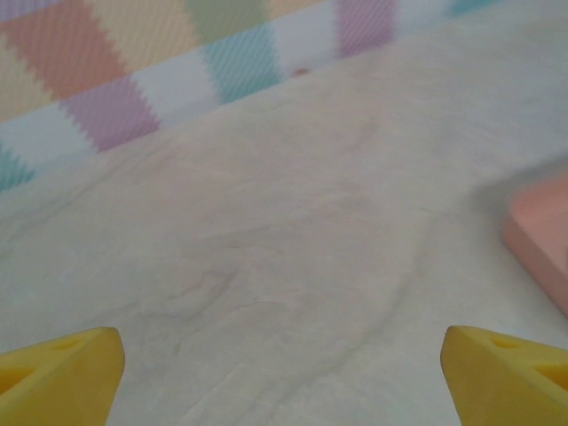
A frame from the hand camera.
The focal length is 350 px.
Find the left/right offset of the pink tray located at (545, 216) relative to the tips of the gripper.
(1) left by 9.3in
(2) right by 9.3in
2
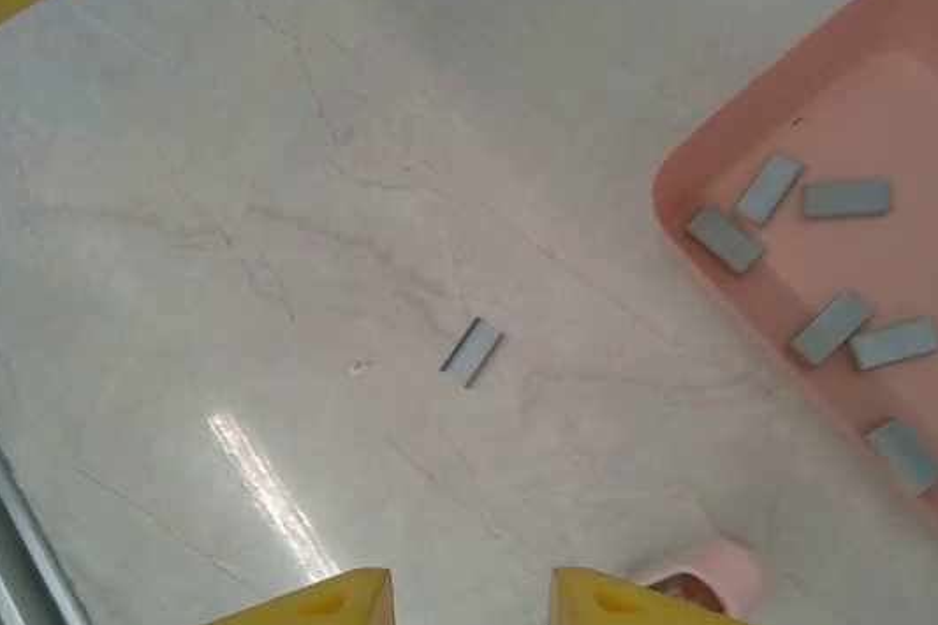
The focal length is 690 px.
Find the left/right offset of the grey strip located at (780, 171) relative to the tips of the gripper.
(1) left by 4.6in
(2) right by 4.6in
2
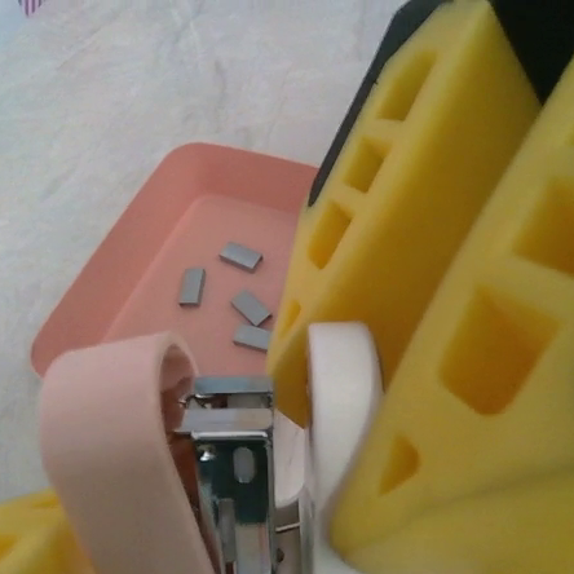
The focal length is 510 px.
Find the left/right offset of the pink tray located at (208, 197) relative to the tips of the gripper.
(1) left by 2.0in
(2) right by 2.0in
1
